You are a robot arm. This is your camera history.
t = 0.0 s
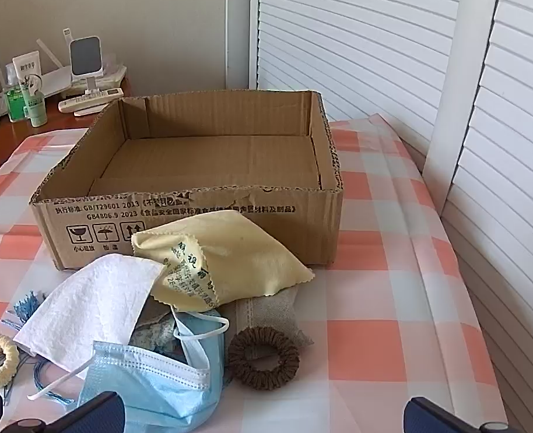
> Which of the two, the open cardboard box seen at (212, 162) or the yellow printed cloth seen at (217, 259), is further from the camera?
The open cardboard box
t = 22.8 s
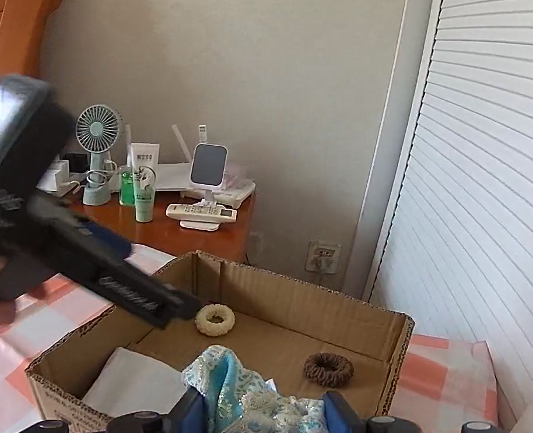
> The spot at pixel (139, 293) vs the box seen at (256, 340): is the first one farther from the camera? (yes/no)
No
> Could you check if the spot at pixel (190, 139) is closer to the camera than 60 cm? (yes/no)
No
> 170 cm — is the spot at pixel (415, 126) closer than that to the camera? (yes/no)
Yes
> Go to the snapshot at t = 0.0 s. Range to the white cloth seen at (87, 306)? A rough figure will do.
30 cm
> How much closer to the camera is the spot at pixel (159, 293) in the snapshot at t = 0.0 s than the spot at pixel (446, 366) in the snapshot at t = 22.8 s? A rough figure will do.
16 cm
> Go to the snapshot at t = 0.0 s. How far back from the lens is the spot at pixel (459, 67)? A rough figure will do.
43 cm
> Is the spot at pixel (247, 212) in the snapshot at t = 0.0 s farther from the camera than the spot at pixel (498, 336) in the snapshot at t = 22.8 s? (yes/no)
No
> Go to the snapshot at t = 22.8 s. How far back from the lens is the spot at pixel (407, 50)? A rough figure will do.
93 cm
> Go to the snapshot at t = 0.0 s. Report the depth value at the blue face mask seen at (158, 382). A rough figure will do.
25 cm
